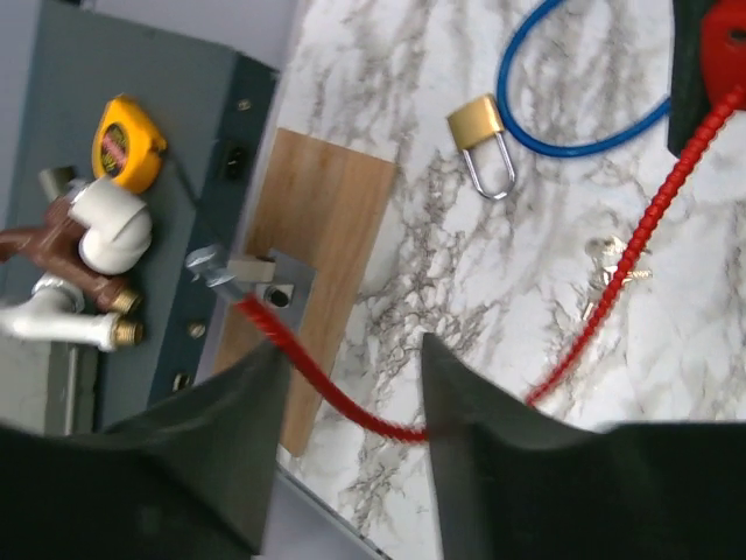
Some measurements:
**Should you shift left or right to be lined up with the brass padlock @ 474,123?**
Right

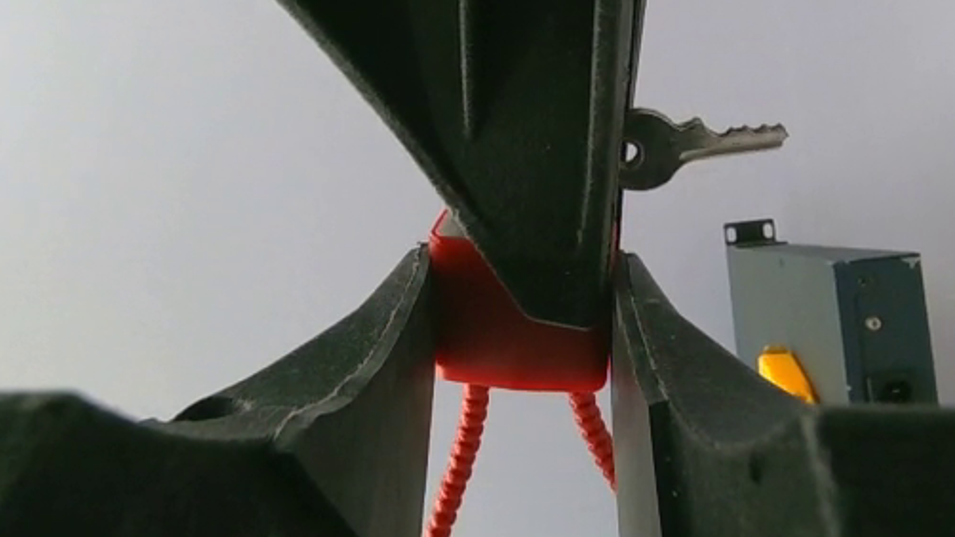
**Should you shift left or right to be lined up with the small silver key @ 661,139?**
Right

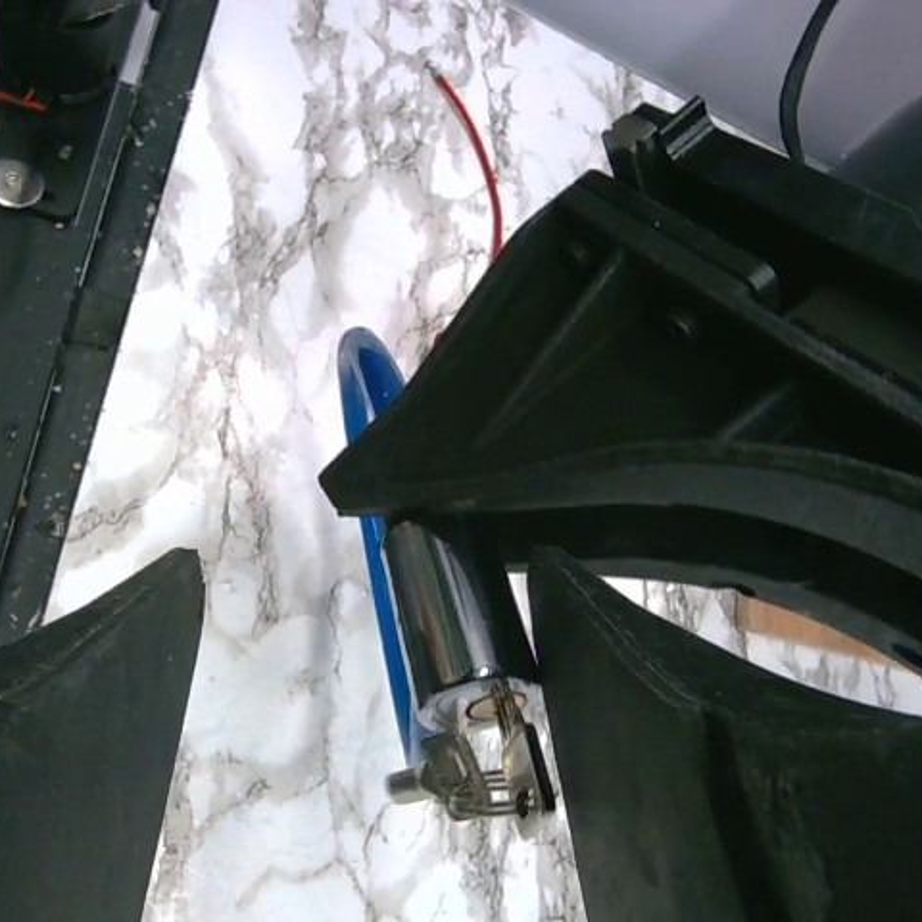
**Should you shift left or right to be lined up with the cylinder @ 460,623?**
Right

